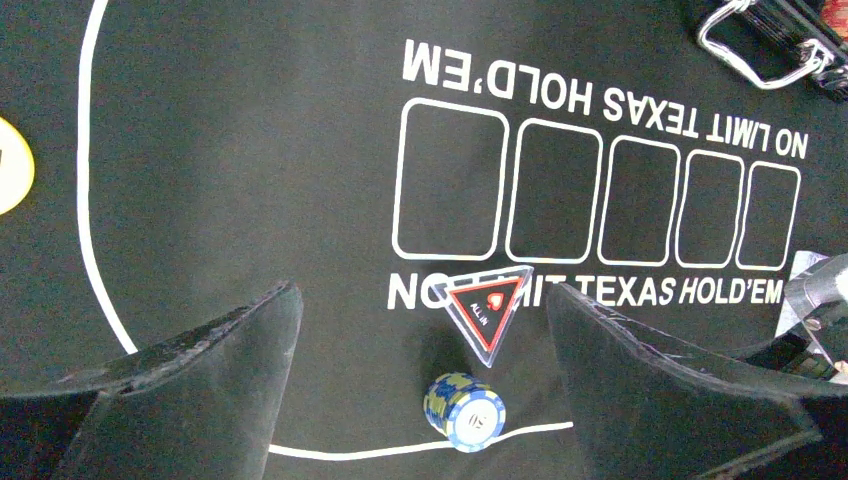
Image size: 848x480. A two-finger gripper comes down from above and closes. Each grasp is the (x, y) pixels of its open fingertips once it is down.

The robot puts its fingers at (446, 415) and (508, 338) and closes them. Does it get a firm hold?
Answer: No

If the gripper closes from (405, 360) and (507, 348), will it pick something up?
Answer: No

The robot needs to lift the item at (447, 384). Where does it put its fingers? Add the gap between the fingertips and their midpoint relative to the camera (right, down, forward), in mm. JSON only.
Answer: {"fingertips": [[421, 440], [491, 368]], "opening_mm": 64, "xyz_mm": [20, 105, 276]}

